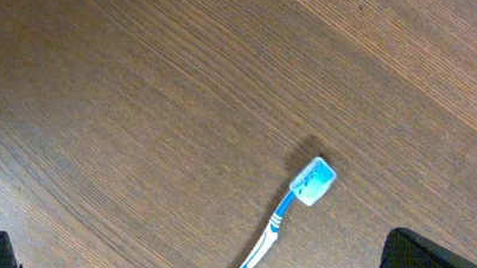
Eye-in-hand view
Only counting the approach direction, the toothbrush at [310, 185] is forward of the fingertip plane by 19 centimeters.
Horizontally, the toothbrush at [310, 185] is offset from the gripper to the right.
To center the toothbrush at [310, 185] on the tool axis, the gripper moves 9 centimeters right and 12 centimeters down.
